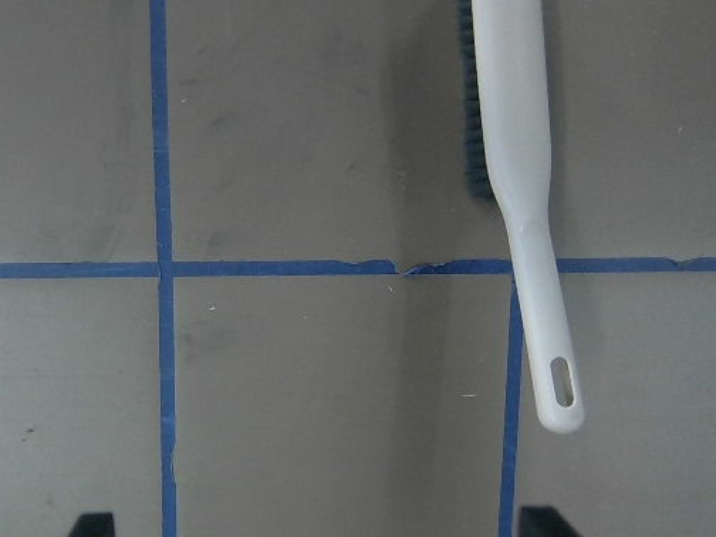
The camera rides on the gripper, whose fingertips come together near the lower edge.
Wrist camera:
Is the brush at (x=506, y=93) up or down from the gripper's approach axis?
Up.
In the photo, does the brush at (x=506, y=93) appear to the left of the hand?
No
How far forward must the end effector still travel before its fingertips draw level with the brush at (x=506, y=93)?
227mm.
